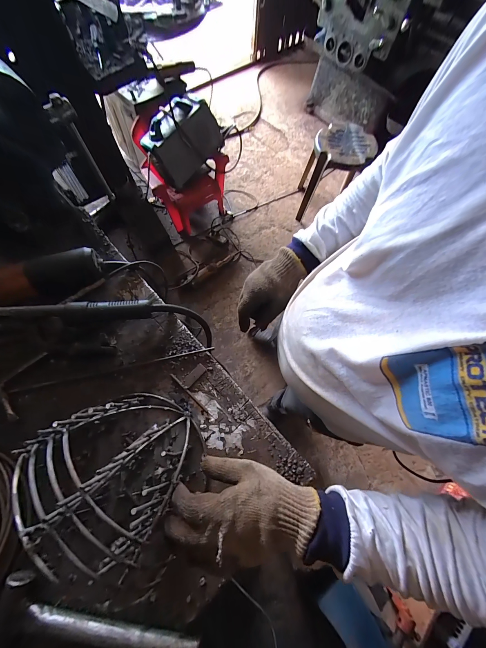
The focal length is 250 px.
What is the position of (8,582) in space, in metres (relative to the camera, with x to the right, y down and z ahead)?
(-0.283, 0.312, 0.307)

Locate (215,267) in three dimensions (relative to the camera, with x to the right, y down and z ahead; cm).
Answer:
(-15.6, -32.8, 146.5)

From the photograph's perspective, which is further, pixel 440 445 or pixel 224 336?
pixel 224 336

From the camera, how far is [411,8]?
125.0 cm

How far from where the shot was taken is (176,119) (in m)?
1.23

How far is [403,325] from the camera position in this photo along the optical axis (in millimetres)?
233

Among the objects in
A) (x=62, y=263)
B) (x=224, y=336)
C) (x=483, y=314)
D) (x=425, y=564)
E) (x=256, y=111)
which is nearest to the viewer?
(x=483, y=314)

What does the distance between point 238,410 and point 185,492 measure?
0.13 m

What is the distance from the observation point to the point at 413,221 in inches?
8.43

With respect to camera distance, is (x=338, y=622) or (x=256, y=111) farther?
(x=256, y=111)

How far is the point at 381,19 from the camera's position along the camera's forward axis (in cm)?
129.7

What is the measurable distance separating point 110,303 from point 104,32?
107.9 centimetres

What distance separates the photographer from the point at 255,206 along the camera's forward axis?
169.4 cm

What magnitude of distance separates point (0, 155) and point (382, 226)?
0.62m

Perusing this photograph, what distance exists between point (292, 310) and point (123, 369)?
293 millimetres

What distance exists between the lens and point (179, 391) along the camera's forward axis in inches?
16.34

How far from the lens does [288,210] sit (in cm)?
170.3

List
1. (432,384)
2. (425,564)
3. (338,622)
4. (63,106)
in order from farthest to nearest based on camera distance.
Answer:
(338,622)
(63,106)
(425,564)
(432,384)

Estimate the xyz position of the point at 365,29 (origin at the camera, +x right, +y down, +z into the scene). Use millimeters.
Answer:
(680, -1638, 1414)

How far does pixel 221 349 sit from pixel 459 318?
47.35 inches

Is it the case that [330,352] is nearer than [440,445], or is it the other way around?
[440,445]

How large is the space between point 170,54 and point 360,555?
1.94m

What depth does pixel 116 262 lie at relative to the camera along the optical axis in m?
0.48
